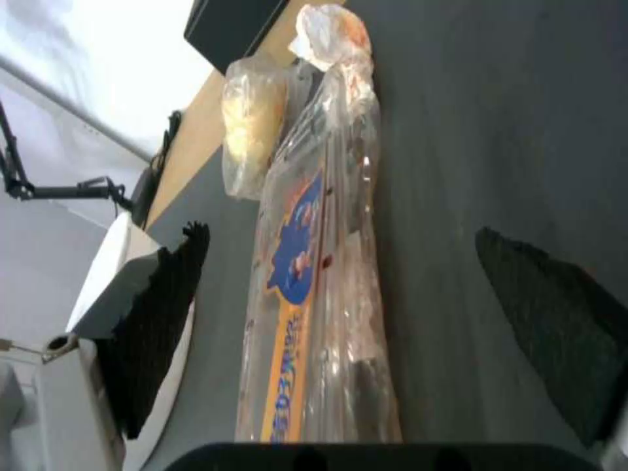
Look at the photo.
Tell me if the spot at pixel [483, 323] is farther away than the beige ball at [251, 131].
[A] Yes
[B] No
[B]
